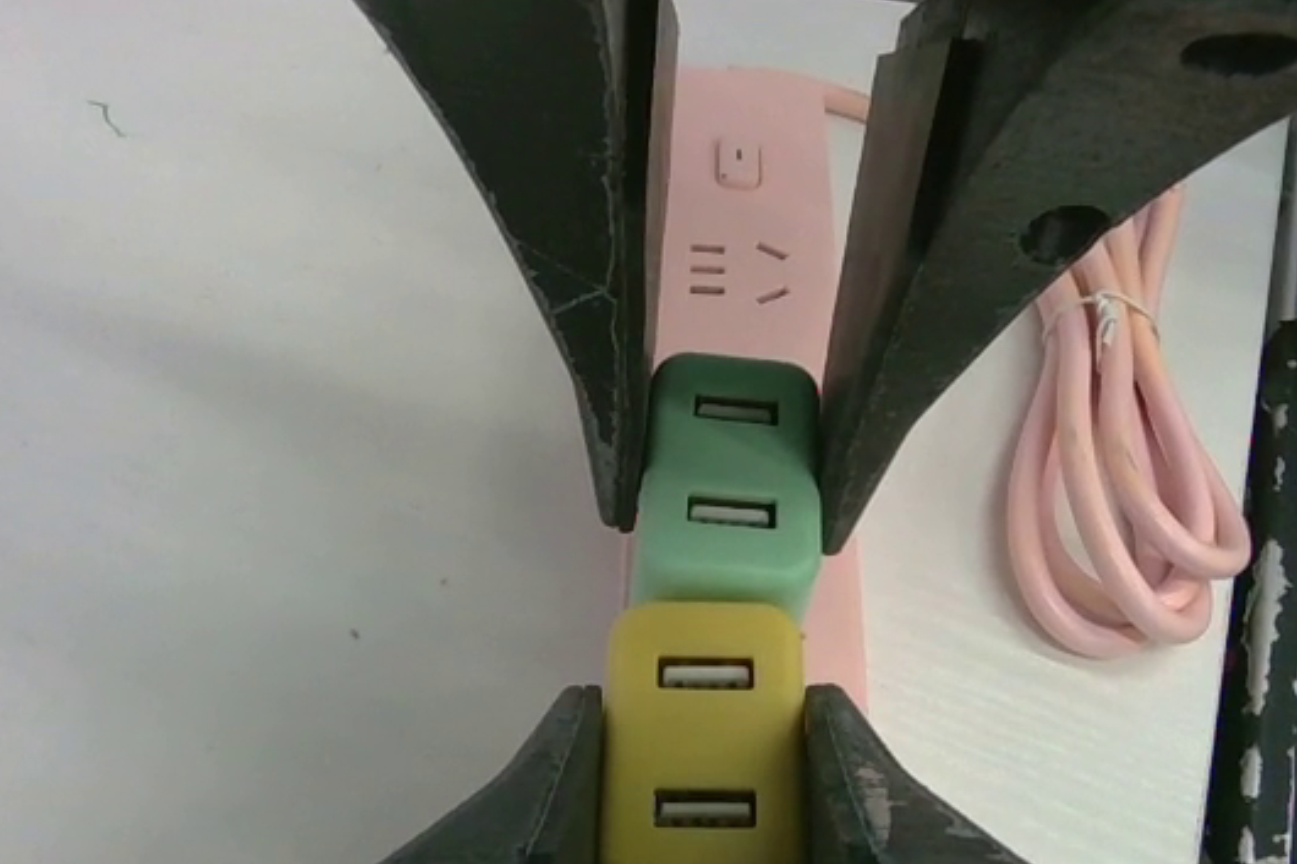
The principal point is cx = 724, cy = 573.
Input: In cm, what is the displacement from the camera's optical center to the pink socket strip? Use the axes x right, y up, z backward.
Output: (0.5, 8.9, -24.5)
